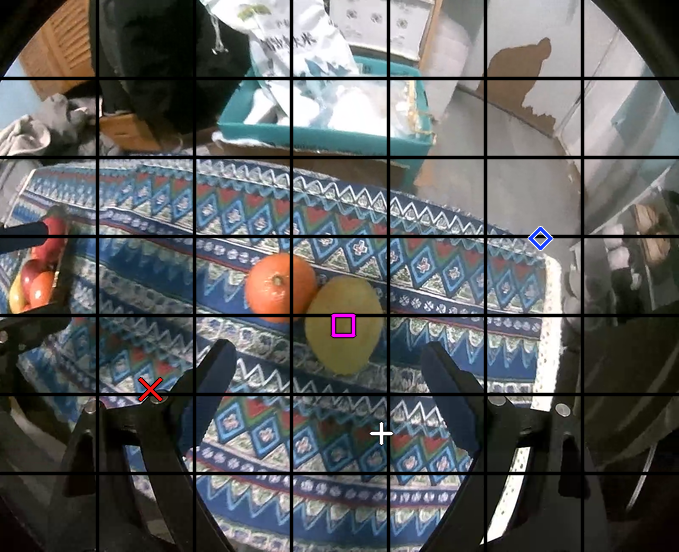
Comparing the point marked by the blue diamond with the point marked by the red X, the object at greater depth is the point marked by the blue diamond.
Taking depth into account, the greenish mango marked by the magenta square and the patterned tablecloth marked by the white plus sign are 0.122 m apart.
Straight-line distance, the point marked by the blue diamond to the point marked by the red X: 1.122 m.
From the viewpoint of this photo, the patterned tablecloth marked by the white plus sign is 0.214 m away.
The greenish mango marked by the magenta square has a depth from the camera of 0.194 m.
